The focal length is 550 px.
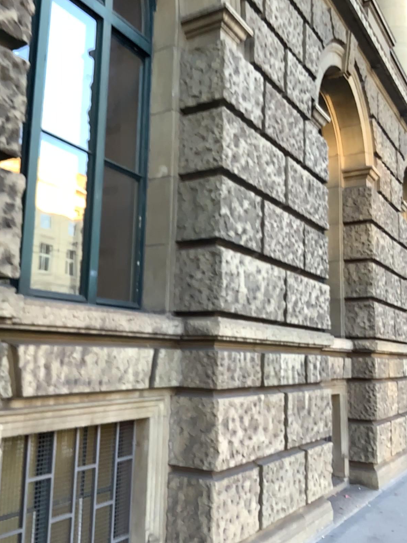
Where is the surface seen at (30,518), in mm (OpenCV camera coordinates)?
(-931, 1326, 2955)

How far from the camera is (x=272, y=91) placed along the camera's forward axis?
4.75m

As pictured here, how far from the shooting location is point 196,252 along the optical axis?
3.74 metres

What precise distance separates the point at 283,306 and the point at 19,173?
107 inches

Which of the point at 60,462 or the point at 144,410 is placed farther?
the point at 144,410

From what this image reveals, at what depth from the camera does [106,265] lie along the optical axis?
379 centimetres

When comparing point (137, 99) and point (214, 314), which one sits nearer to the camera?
point (214, 314)

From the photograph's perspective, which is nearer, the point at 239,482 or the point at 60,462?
the point at 60,462

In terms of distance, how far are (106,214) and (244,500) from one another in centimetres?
221

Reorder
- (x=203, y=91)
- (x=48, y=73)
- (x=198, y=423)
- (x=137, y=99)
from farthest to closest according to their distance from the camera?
(x=137, y=99) → (x=203, y=91) → (x=198, y=423) → (x=48, y=73)

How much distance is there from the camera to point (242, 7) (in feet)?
14.2

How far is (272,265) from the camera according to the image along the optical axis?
4.40 m

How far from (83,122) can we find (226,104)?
1.08m

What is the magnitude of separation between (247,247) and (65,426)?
6.12ft

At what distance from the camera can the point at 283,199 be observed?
15.4 ft

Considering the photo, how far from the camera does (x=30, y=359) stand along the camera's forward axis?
8.79ft

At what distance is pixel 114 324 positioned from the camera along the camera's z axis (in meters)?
3.16

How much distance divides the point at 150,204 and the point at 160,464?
1.80m

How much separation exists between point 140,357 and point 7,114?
1.68 m

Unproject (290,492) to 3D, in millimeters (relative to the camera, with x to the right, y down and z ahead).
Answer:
(722, 1833, 4578)

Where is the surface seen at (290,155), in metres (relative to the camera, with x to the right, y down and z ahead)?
(0.78, -1.04, 4.91)

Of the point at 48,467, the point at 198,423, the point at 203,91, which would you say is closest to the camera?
the point at 48,467

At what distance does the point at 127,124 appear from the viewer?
4.50 meters
